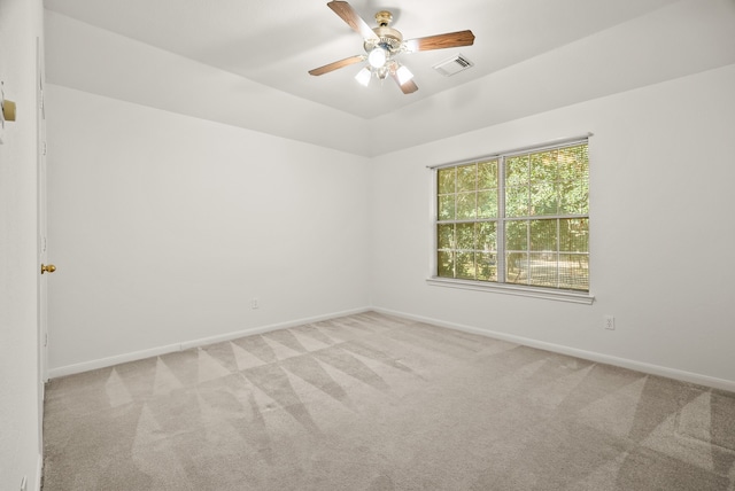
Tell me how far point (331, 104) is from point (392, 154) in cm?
139

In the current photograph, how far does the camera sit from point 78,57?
2883mm

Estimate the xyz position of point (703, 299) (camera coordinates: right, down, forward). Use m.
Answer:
(2.79, 0.45, 2.87)

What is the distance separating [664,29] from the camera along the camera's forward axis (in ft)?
8.64

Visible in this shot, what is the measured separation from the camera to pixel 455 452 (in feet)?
6.45

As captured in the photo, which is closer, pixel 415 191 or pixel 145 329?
pixel 145 329

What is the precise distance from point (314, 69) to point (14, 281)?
9.29 feet

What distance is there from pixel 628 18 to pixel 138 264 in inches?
189

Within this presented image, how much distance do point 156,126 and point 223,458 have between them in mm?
3263

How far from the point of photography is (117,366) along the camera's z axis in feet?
10.8

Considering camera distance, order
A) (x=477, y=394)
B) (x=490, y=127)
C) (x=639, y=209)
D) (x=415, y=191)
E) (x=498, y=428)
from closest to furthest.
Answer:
(x=498, y=428)
(x=477, y=394)
(x=639, y=209)
(x=490, y=127)
(x=415, y=191)

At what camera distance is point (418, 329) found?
14.9 feet

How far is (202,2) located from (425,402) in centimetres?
335

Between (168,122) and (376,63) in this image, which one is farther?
(168,122)

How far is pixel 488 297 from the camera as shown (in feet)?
14.0

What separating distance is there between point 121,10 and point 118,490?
3.14m

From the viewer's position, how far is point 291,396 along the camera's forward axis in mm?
2652

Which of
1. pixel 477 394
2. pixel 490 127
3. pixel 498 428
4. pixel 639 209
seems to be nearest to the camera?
pixel 498 428

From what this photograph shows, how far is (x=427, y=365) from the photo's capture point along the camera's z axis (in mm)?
3299

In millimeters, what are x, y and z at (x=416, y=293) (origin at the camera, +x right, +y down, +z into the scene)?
(719, 702, 5082)

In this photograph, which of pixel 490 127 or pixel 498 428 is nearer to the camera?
pixel 498 428

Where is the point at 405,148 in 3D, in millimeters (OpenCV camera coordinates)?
(580, -1463, 5199)

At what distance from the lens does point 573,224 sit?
372cm
